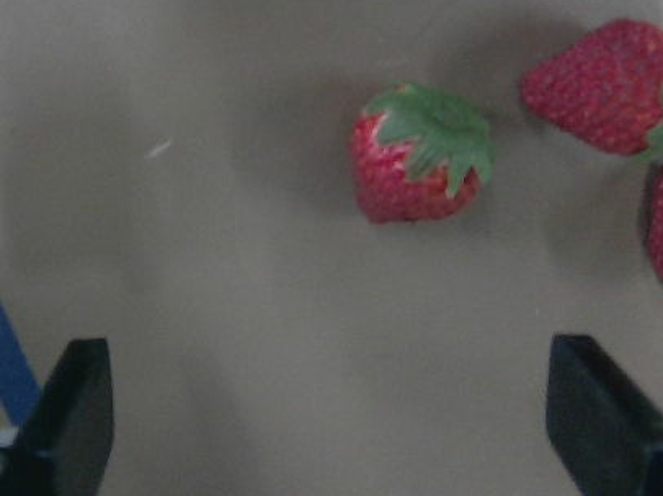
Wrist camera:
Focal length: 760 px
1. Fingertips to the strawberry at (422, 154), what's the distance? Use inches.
2 inches
